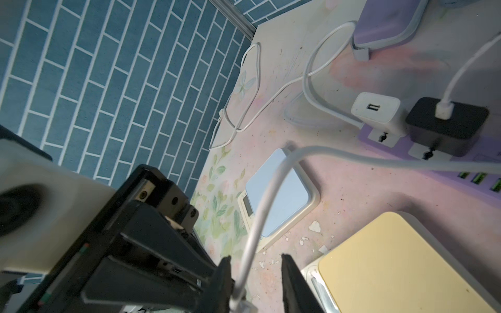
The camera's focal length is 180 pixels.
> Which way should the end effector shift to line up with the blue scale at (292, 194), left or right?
right
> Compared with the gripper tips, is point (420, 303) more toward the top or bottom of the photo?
bottom
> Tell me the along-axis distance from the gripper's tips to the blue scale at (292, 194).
approx. 190 millimetres
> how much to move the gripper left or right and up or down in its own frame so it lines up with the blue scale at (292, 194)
right by 68 millimetres, down by 97 millimetres
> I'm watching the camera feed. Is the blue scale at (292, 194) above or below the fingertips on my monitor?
above
